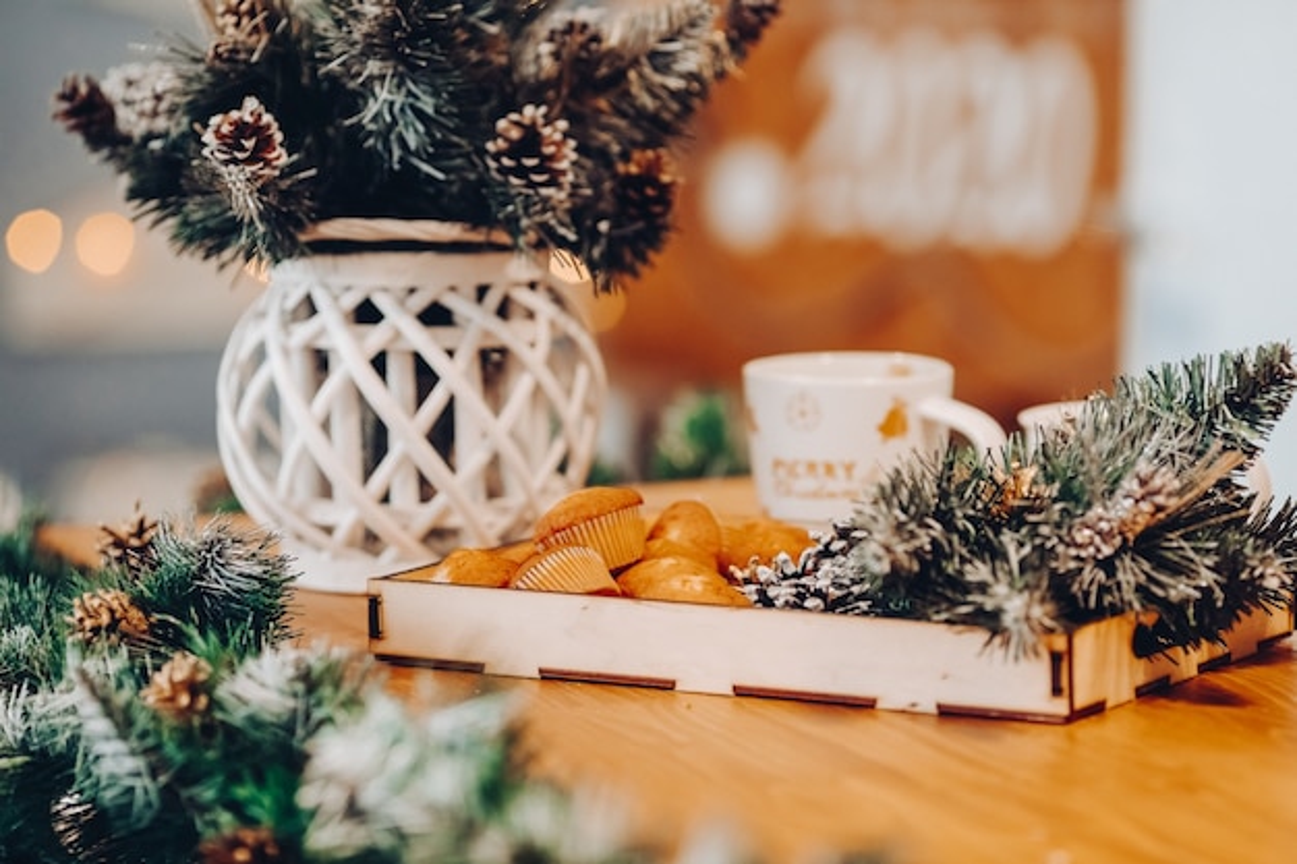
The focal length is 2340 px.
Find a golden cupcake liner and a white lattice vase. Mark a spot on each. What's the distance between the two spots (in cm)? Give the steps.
Golden cupcake liner: at (566, 572), depth ≈ 91.4 cm
White lattice vase: at (405, 400), depth ≈ 101.5 cm
Gap across the image ≈ 10.1 cm
Depth gap = 101.5 - 91.4 = 10.1 cm
Distance = √(gap across the image² + depth gap²) = √(10.1² + 10.1²) = 14.3 cm
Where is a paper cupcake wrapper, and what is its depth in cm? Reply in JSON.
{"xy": [608, 537], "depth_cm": 95.1}
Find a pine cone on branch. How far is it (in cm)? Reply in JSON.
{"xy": [533, 152], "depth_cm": 98.0}
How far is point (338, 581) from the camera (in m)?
1.036
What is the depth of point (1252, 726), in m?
0.851
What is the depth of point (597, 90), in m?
1.063
